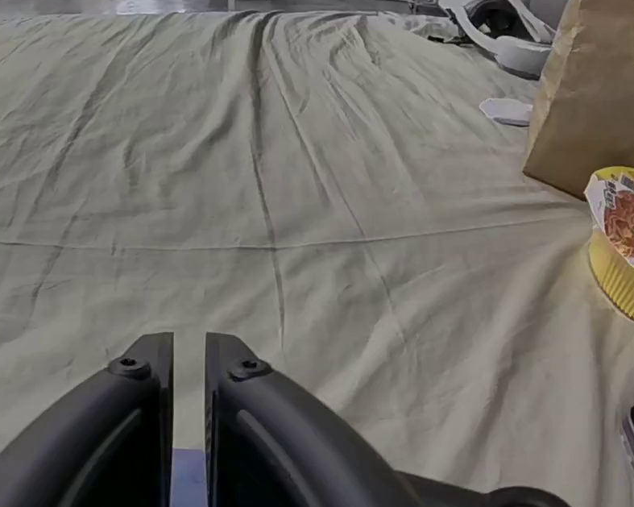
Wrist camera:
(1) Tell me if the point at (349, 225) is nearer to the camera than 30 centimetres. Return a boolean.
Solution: false
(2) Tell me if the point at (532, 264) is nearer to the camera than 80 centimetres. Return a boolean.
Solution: true
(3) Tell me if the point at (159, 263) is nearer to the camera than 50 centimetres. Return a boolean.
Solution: true
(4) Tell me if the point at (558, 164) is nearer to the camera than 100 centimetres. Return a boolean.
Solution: true
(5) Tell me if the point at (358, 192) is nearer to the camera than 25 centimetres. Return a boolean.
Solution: false
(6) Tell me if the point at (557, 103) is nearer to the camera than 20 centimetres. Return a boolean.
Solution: false
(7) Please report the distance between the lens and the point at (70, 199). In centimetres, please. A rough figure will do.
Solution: 36 centimetres
